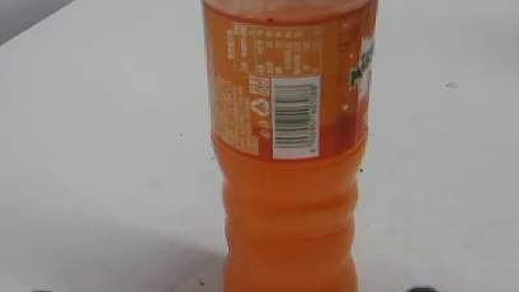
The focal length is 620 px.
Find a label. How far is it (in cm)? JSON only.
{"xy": [288, 84], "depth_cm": 20.8}
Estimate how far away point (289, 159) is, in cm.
22.5
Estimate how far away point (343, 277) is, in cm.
26.7
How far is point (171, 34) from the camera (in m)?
0.57
